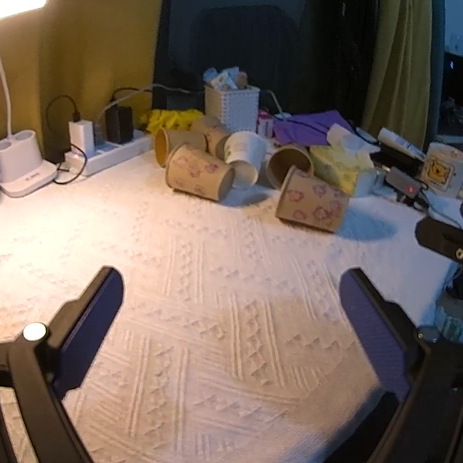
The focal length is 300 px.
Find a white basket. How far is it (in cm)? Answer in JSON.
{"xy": [235, 108], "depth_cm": 62.8}
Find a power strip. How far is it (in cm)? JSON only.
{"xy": [110, 155], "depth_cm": 51.2}
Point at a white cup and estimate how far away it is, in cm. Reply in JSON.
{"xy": [245, 148], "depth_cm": 46.5}
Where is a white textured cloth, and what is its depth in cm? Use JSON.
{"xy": [229, 372], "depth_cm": 20.2}
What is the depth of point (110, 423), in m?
0.149
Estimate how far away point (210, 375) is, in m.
0.199
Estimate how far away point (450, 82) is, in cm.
140.9
